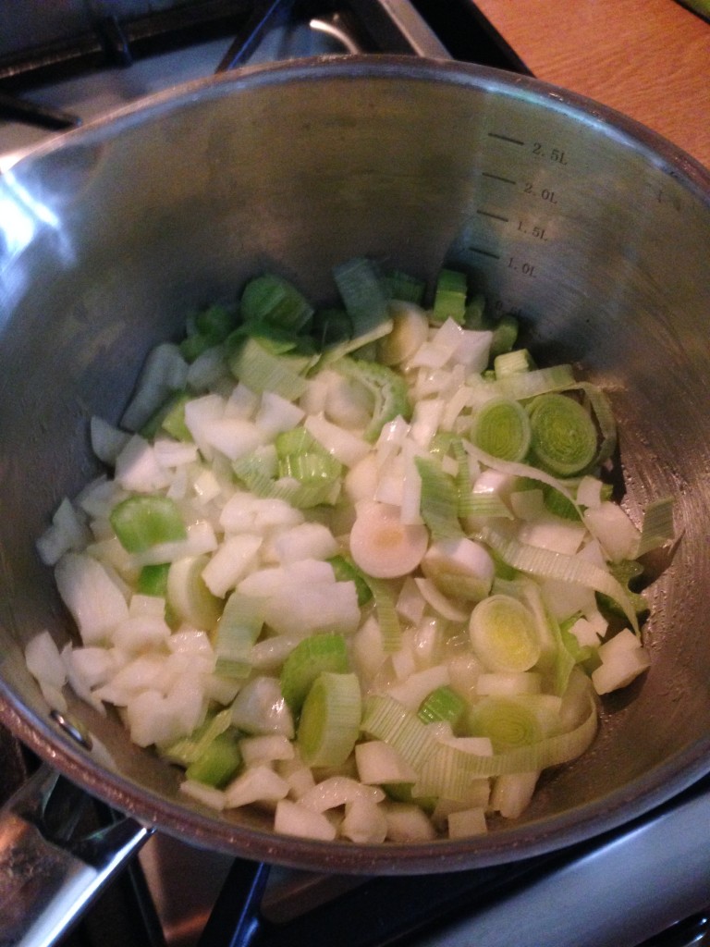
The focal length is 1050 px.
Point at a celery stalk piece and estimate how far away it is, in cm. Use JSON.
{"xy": [329, 719], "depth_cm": 29.5}
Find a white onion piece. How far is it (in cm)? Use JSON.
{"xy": [90, 596], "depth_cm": 32.1}
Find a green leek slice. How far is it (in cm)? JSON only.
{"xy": [557, 568], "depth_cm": 32.7}
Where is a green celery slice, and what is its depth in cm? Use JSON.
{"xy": [147, 522], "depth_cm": 33.1}
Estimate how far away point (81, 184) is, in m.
0.311
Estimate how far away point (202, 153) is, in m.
0.327
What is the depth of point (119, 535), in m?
0.330
